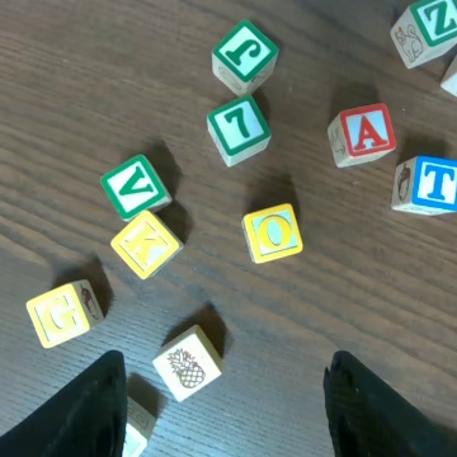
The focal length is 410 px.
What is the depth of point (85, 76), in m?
0.28
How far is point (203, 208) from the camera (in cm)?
27.3
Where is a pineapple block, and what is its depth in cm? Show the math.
Position in the image: (187, 362)
Opposite edges: (164, 379), (213, 346)
Span in the image = √((213 − 164)² + (379 − 346)²) = 59 px
True span ≈ 3.3 cm
Depth = focal length × true span ÷ span in the image = 410 × 3.3 ÷ 59 = 22.9 cm
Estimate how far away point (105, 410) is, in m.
0.08
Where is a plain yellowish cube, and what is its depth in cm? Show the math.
Position in the image: (65, 312)
Opposite edges: (55, 290), (75, 336)
Span in the image = √((75 − 55)² + (336 − 290)²) = 50 px
True span ≈ 3.0 cm
Depth = focal length × true span ÷ span in the image = 410 × 3.0 ÷ 50 = 24.6 cm
